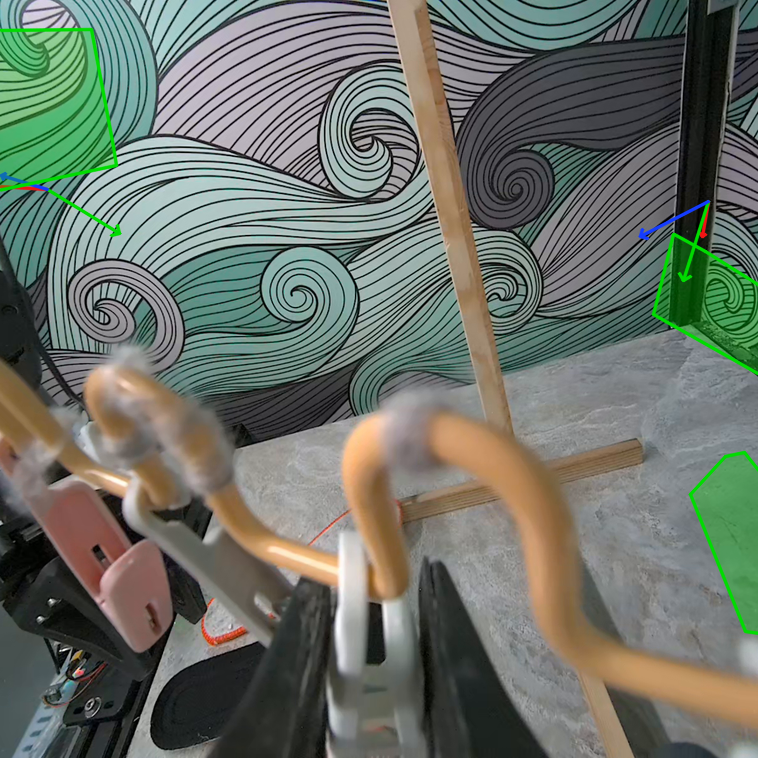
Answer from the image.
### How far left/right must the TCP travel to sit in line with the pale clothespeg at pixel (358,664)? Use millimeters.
2 left

